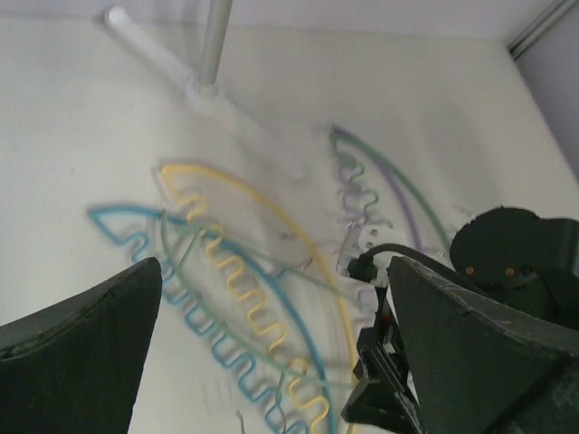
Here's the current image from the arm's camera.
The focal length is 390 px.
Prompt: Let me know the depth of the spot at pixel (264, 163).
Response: About 0.558m

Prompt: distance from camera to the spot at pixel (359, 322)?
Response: About 0.508m

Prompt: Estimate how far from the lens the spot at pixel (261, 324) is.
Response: About 0.469m

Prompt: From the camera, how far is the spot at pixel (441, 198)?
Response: About 0.629m

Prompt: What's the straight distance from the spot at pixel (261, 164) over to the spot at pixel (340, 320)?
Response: About 0.241m

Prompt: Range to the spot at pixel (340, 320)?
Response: About 0.502m

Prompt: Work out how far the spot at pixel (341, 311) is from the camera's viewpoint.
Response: About 0.506m

